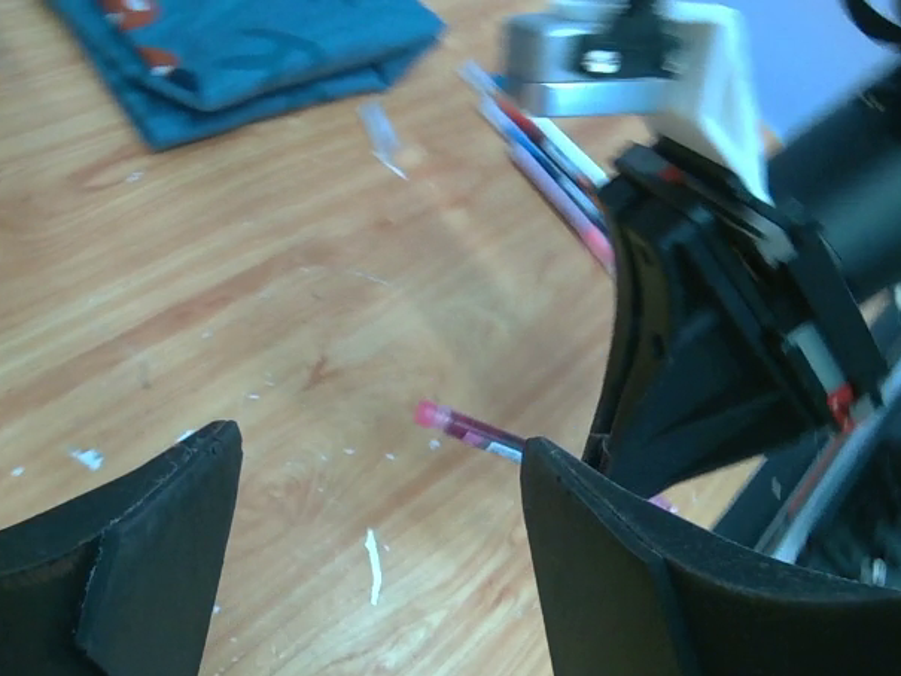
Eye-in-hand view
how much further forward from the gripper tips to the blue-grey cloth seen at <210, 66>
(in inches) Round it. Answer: The blue-grey cloth seen at <210, 66>: 10 inches.
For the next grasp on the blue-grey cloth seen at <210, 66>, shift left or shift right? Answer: Left.
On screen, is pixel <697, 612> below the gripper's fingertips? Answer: Yes.
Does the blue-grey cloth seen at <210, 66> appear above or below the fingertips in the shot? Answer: In the shot, the blue-grey cloth seen at <210, 66> is above the fingertips.
